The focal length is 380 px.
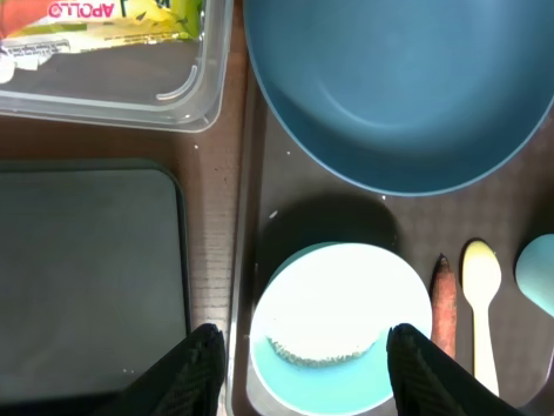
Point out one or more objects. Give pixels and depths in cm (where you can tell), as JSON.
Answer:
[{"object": "yellow-green wrapper", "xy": [78, 20], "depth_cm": 21.5}, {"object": "pale bowl", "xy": [335, 326], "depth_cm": 28.0}, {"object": "clear tub", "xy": [207, 102]}, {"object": "black tray", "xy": [42, 279], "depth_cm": 25.7}]

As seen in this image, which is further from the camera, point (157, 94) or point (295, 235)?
point (295, 235)

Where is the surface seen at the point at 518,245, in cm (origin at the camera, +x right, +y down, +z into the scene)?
(19.7, 3.0, 29.7)

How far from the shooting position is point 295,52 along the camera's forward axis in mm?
245

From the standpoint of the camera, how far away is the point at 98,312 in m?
0.264

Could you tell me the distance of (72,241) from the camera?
25.5cm

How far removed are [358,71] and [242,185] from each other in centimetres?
11.1

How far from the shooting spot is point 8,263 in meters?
0.252

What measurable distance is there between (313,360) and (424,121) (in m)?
0.192

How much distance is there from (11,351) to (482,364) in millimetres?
355

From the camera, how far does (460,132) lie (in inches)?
10.16

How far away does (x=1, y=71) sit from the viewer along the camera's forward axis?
21.3 cm

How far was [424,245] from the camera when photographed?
11.26 inches

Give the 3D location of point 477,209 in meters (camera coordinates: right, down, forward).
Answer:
(0.156, 0.001, 0.287)

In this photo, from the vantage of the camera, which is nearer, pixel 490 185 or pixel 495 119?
pixel 495 119

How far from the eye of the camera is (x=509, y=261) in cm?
29.8
